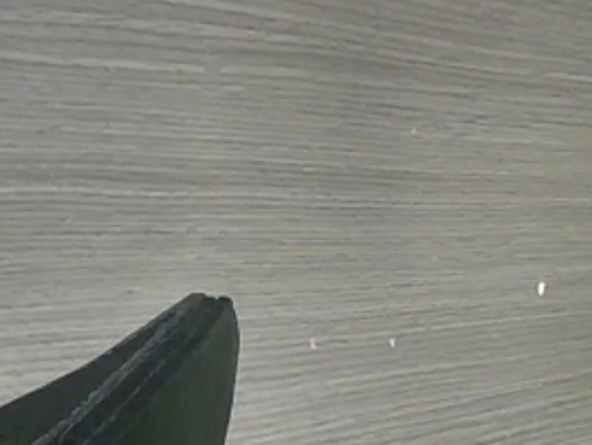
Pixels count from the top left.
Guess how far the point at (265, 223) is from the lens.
about 11.3 inches
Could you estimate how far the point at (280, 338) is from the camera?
about 11.5 inches
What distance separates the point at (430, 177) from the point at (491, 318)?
about 2.6 inches
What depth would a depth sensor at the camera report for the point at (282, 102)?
about 11.3 inches
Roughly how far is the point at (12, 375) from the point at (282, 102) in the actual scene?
about 4.5 inches
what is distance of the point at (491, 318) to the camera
about 13.5 inches
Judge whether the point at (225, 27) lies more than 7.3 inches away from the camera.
yes
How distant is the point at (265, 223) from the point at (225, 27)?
about 2.5 inches
